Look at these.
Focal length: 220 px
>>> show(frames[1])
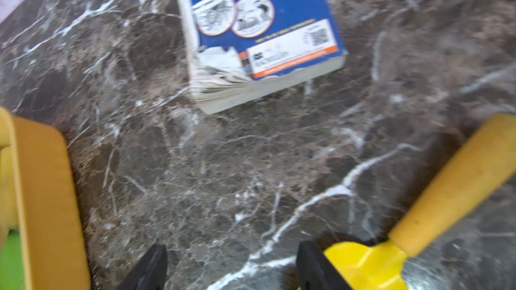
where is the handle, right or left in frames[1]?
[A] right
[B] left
A
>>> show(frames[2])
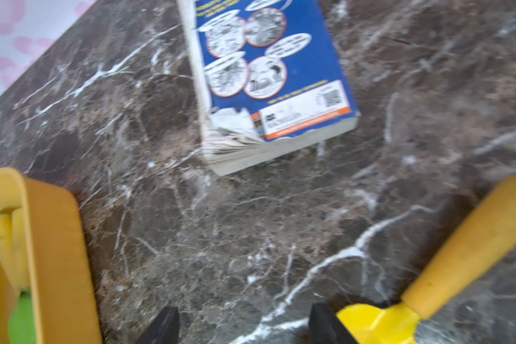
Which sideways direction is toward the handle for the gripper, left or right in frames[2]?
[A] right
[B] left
A
